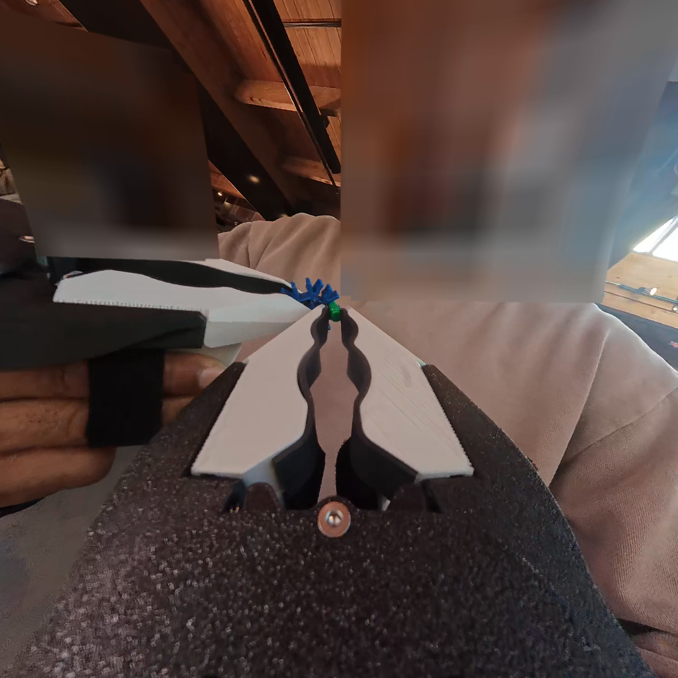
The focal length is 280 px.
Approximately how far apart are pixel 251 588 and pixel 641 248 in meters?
4.837

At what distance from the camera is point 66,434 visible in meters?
0.099

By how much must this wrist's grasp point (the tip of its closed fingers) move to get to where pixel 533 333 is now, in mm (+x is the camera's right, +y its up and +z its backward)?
(176, -9, -105)

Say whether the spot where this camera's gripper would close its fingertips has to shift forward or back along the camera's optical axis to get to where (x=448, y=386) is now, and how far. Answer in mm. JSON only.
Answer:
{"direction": "back", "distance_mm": 65}

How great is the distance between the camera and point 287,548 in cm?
4.8

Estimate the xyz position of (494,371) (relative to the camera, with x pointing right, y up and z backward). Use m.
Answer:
(0.136, -0.028, -0.250)

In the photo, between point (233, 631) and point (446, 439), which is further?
point (446, 439)

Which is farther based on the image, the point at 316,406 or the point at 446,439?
the point at 316,406

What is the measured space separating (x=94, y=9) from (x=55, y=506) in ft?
13.676

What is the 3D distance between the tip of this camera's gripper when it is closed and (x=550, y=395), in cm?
19.7

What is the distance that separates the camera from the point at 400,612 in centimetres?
4.2

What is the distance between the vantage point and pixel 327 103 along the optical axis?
3247mm

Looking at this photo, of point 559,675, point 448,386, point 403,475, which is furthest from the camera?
point 448,386

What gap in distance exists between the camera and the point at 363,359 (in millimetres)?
99

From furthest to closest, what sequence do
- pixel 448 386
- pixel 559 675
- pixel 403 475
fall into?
pixel 448 386 > pixel 403 475 > pixel 559 675

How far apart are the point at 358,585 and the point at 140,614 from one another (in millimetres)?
32

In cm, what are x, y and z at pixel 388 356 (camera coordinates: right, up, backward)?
(1.8, -0.6, -10.0)

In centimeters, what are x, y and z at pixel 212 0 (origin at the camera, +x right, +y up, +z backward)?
(-121.0, 323.2, -271.9)

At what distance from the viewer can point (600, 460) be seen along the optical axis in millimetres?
213

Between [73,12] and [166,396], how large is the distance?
13.645 ft

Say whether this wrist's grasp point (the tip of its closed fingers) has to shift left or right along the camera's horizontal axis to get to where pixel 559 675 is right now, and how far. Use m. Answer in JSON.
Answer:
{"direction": "right", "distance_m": 0.029}

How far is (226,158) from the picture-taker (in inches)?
152.17

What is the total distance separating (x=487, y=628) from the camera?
0.040 meters

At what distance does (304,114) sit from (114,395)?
12.359ft

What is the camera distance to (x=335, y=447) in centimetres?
24.4

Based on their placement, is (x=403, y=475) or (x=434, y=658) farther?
(x=403, y=475)

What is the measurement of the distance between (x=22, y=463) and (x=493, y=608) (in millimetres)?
145
